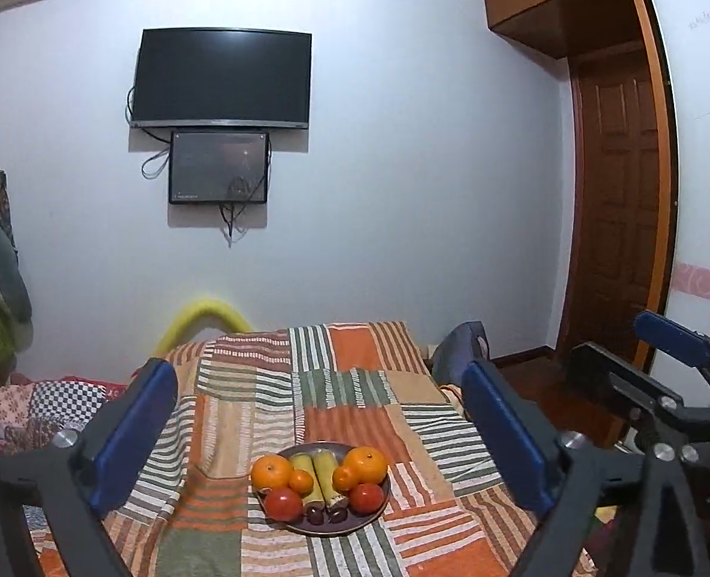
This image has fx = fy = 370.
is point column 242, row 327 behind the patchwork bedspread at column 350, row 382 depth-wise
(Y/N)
Y
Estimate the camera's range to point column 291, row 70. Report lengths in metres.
The scene depth at point column 291, row 70 is 1.31 m.
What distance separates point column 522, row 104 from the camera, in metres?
The distance from the camera to point column 522, row 104 is 1.84 m.
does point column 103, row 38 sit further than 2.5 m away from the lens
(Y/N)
N
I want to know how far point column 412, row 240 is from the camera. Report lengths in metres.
From the look of it, point column 412, row 240 is 1.75 m from the camera.
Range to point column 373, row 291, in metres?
The camera sees point column 373, row 291 at a depth of 1.74 m.
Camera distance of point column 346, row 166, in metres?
The depth of point column 346, row 166 is 1.56 m.
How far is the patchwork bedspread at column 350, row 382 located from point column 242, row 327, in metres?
The actual distance between the patchwork bedspread at column 350, row 382 and point column 242, row 327 is close to 0.88 m.
